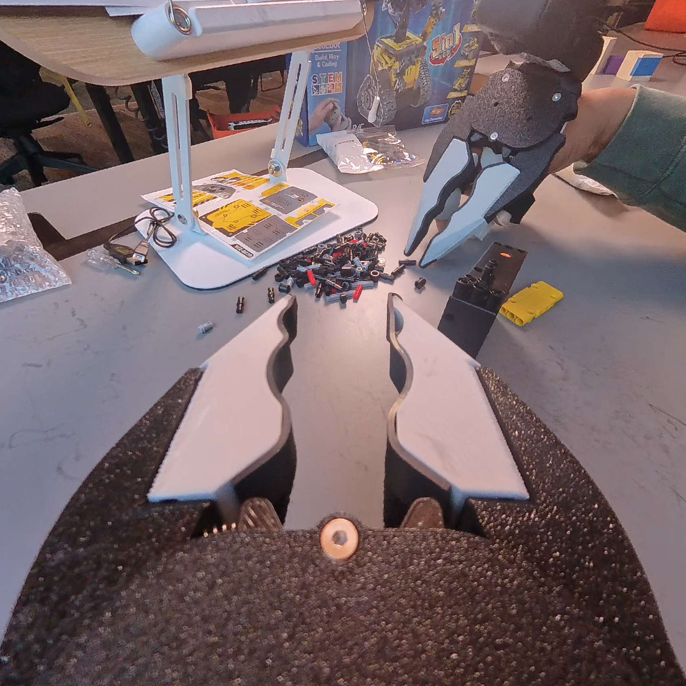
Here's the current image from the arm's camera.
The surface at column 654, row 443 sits 19.0cm from the camera.
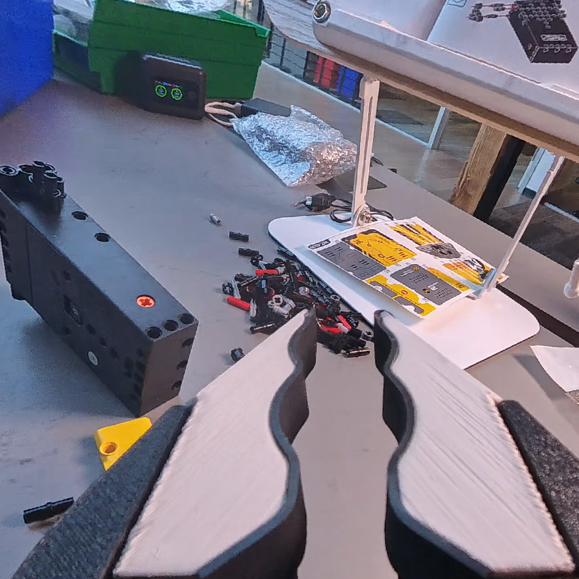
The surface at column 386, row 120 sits 463.1cm from the camera.
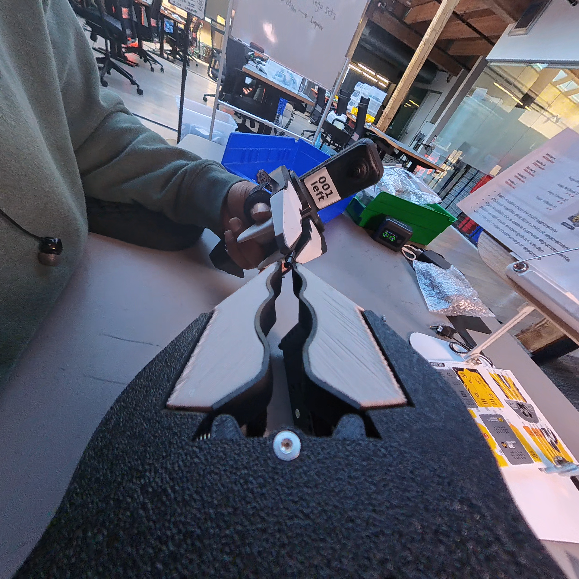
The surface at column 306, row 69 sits 199.3cm from the camera.
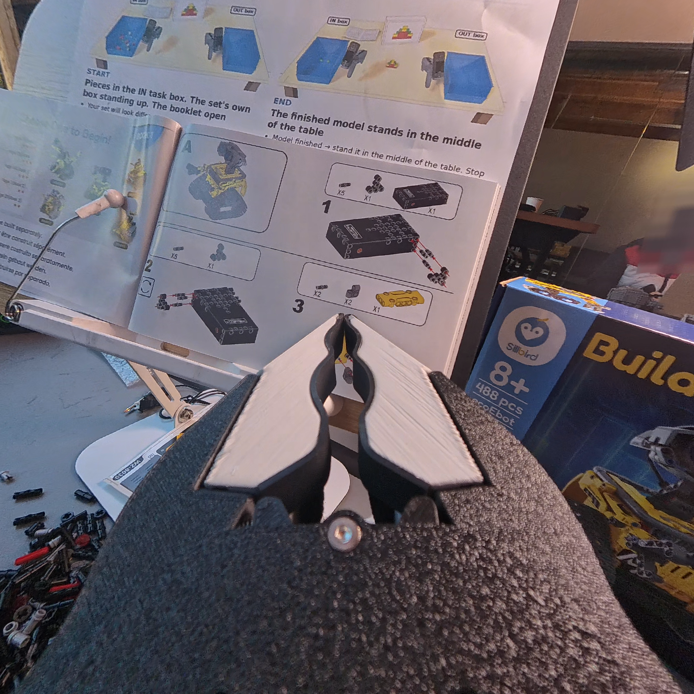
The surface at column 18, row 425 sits 29.3cm from the camera.
